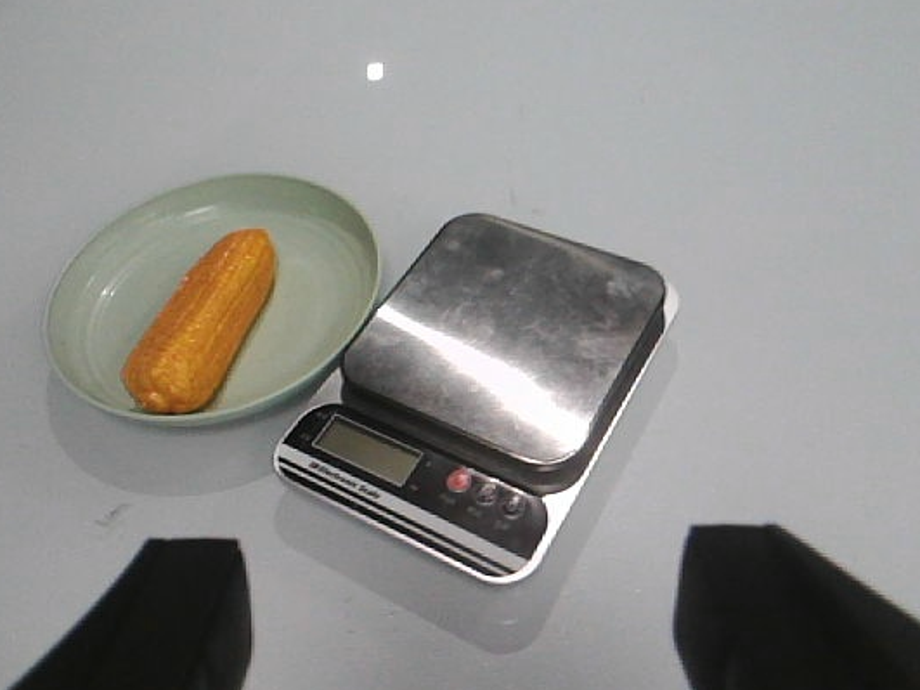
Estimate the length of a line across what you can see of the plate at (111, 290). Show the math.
Actual size ≈ 19.4 cm
Edges: (46, 343), (377, 260)
Size in the image = √((377 - 46)² + (343 - 260)²) = 341 px
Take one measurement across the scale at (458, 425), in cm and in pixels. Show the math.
Actual size ≈ 13.9 cm
Edges: (370, 321), (602, 445)
Size in the image = √((602 - 370)² + (445 - 321)²) = 263 px
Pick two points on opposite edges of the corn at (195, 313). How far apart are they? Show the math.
Actual size ≈ 4.6 cm
Edges: (170, 297), (241, 344)
Size in the image = √((241 - 170)² + (344 - 297)²) = 85 px
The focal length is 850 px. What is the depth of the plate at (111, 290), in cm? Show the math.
Distance = focal length · actual size / size in the image = 850 · 19.4 / 341 = 48.4 cm
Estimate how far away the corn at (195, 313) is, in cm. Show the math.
Distance = focal length · actual size / size in the image = 850 · 4.6 / 85 = 46.0 cm
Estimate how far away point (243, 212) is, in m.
0.562
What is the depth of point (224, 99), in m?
0.674
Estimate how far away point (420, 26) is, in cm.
71.5
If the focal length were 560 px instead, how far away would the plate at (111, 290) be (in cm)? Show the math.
Distance = focal length · actual size / size in the image = 560 · 19.4 / 341 = 31.9 cm
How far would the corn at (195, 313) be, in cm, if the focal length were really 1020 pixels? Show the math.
Distance = focal length · actual size / size in the image = 1020 · 4.6 / 85 = 55.2 cm
